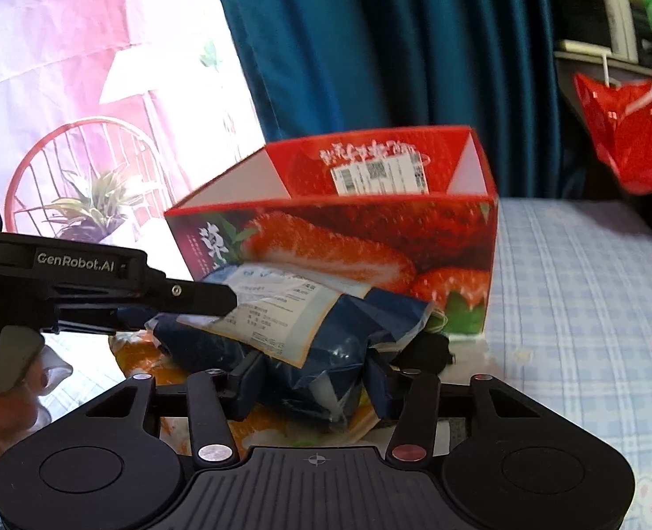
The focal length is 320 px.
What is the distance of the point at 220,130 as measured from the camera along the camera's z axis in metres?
0.869

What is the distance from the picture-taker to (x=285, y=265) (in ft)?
0.951

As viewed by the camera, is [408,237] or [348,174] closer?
[408,237]

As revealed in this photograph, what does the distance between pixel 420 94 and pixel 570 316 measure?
1.351ft

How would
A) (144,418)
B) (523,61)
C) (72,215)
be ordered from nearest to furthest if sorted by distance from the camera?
1. (144,418)
2. (523,61)
3. (72,215)

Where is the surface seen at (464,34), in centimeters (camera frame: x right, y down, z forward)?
(22.5, -37.1, 39.6)

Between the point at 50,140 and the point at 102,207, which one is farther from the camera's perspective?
the point at 102,207

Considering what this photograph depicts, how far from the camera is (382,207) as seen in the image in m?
0.225

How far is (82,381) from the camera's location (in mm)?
299

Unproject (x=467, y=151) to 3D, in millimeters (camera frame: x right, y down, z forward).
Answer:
(175, -141, 364)

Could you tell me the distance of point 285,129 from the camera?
0.574 m

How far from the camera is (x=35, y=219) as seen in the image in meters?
0.419

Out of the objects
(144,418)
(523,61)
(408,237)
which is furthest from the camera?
(523,61)

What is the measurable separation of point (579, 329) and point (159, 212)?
2.659 feet

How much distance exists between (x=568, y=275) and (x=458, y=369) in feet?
0.606

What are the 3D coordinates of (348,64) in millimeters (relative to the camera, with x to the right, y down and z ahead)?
(39, -322, 458)

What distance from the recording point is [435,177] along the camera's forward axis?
0.415 m

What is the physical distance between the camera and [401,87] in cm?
48.8

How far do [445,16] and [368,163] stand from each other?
0.293 metres

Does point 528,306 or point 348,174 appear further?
point 348,174

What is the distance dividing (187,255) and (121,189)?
1.392 feet

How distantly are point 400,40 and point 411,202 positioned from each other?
1.302 ft

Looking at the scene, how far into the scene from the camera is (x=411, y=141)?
1.313ft
